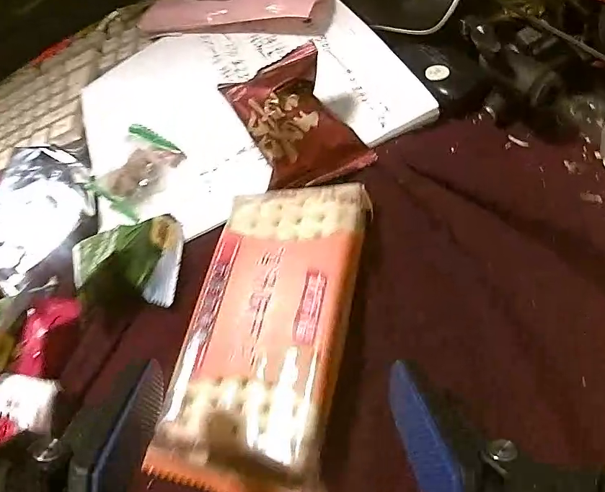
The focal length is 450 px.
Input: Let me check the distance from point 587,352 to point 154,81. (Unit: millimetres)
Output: Measured point to point, point 587,352 and point 154,81 are 259 mm apart.
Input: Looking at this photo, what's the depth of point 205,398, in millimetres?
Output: The distance between the lens and point 205,398 is 129 mm.
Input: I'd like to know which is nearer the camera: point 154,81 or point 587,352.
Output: Between point 154,81 and point 587,352, the lens is nearest to point 587,352.
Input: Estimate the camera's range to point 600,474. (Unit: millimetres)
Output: The distance from the camera to point 600,474 comes out to 68 mm.
